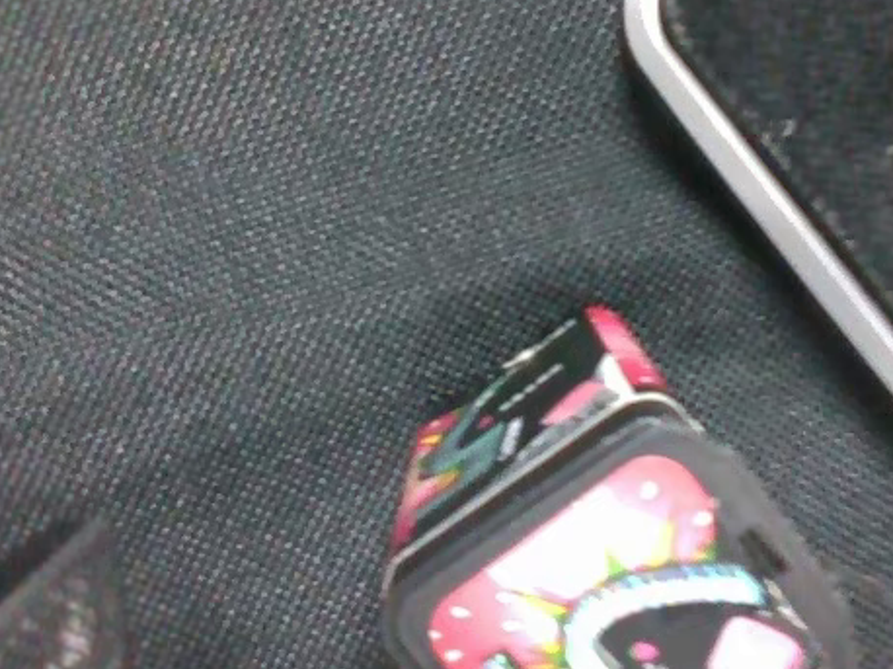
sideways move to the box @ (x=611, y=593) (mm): right 3
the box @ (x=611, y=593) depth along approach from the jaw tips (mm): 5
